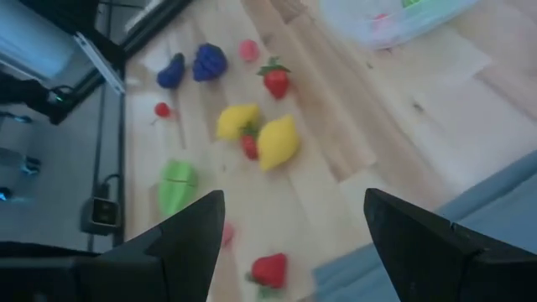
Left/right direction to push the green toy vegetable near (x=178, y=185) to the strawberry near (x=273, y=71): right.
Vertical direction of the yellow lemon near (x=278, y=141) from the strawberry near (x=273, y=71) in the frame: down
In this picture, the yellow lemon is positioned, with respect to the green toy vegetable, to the right.
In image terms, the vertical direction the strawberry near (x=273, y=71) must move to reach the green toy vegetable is down.
